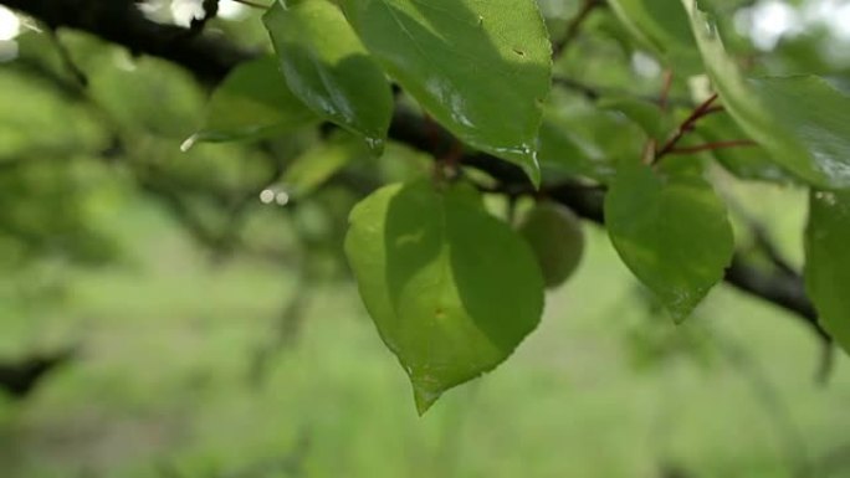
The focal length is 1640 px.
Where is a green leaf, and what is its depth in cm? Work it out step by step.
Pixel: (443, 283)
Edge pixels: (388, 186), (492, 368)
Apparent size = √((492 − 388)² + (368 − 186)²) = 210 px
True size ≈ 5.8 cm
Depth = focal length × true size / apparent size = 1640 × 5.8 / 210 = 45.3 cm
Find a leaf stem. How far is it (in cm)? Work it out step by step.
Pixel: (687, 126)
Edge pixels: (654, 163), (717, 96)
Apparent size = √((717 − 654)² + (163 − 96)²) = 92 px
True size ≈ 2.8 cm
Depth = focal length × true size / apparent size = 1640 × 2.8 / 92 = 49.9 cm
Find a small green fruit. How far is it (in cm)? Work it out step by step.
Pixel: (554, 240)
Edge pixels: (544, 202), (563, 282)
Apparent size = √((563 − 544)² + (282 − 202)²) = 82 px
True size ≈ 3.0 cm
Depth = focal length × true size / apparent size = 1640 × 3.0 / 82 = 60.0 cm
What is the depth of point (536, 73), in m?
0.385
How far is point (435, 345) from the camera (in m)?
0.436
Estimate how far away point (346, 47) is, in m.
0.420
